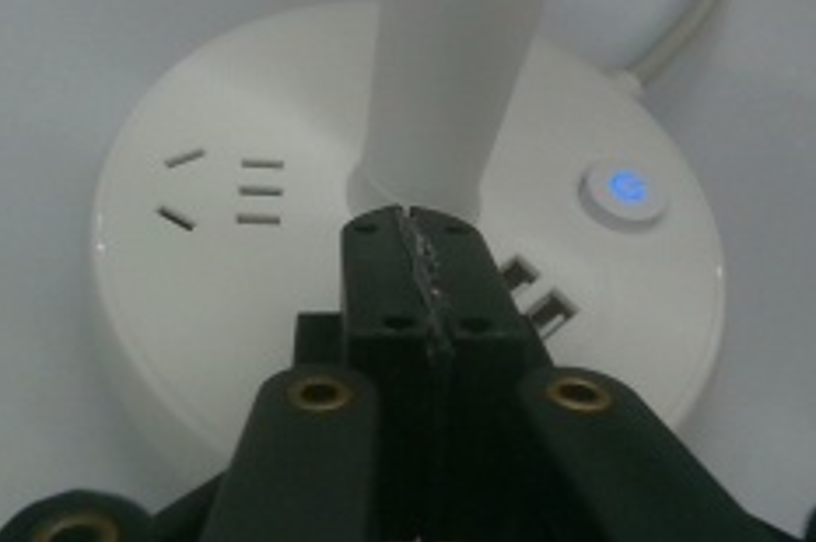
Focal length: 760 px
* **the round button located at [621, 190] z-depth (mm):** 143
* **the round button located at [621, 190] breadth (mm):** 15
